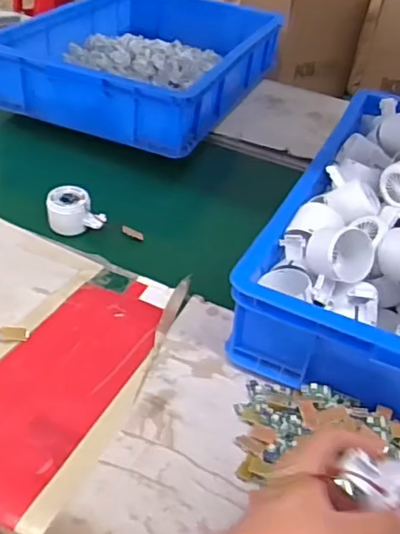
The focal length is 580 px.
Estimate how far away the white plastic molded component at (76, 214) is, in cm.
85.6
